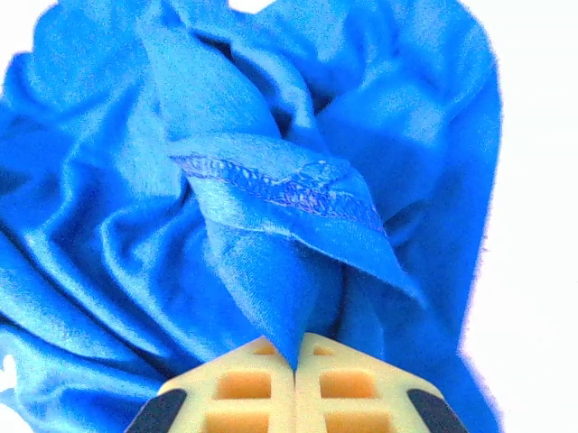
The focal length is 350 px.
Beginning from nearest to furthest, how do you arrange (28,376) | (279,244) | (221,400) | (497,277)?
(221,400) → (279,244) → (28,376) → (497,277)

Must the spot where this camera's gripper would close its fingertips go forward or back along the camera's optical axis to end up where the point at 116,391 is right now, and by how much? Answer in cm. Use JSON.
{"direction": "forward", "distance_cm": 5.3}

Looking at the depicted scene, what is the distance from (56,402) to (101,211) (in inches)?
3.84

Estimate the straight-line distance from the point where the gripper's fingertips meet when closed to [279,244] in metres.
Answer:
0.029

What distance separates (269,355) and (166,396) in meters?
0.023

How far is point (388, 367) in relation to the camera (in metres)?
0.071

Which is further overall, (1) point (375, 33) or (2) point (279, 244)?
(1) point (375, 33)

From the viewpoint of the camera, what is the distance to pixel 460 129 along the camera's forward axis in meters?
0.187

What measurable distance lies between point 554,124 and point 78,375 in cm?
27.9

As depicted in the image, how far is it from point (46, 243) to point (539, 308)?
0.835 feet

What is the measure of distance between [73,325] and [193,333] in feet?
0.186

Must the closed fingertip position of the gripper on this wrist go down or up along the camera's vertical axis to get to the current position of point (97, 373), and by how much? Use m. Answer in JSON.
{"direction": "down", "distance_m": 0.030}

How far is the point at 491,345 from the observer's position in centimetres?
17.7

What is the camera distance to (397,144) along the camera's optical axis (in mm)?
180

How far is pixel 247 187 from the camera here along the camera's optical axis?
104 millimetres

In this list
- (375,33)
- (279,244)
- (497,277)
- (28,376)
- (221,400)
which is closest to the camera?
(221,400)

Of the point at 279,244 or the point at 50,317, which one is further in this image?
the point at 50,317

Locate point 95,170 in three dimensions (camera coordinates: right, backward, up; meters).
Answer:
(-0.118, -0.213, 0.030)

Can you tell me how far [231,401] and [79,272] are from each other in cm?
14.8

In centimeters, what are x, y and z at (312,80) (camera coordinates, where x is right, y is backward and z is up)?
(1.2, -19.9, 7.9)

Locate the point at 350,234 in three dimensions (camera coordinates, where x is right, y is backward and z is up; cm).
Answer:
(1.8, -10.6, -0.4)

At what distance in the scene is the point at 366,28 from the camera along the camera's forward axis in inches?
8.17

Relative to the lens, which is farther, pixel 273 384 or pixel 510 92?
pixel 510 92

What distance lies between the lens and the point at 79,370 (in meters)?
0.149

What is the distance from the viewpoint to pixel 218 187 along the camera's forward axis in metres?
0.103

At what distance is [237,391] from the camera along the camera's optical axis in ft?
0.238

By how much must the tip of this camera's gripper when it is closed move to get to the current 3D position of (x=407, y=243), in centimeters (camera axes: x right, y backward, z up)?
(5.5, -7.6, 2.4)
